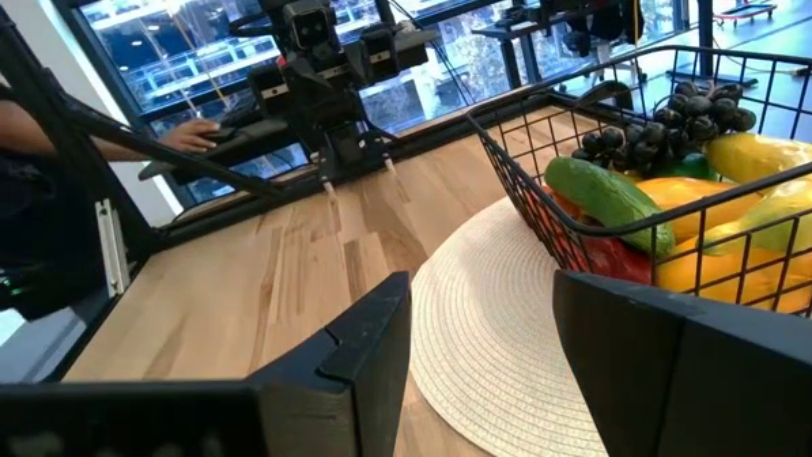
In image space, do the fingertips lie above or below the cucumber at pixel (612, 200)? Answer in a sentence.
In the frame, the fingertips are below the cucumber at pixel (612, 200).

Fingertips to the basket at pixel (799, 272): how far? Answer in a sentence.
The Euclidean distance from the gripper fingertips to the basket at pixel (799, 272) is 0.239 metres.

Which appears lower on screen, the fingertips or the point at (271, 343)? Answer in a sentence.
The point at (271, 343) is lower in the picture.

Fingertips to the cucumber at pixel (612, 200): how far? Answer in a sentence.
The Euclidean distance from the gripper fingertips to the cucumber at pixel (612, 200) is 0.228 metres.

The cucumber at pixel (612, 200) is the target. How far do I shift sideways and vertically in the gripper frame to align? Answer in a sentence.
In the gripper frame, pointing the fingers straight at the cucumber at pixel (612, 200) calls for a shift of 0.107 metres right and 0.044 metres down.

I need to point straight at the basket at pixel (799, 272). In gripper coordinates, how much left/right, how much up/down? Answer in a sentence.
The in-plane displacement from the gripper axis to the basket at pixel (799, 272) amounts to 0.193 metres right and 0.064 metres down.

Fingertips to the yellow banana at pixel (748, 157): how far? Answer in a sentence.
The Euclidean distance from the gripper fingertips to the yellow banana at pixel (748, 157) is 0.303 metres.

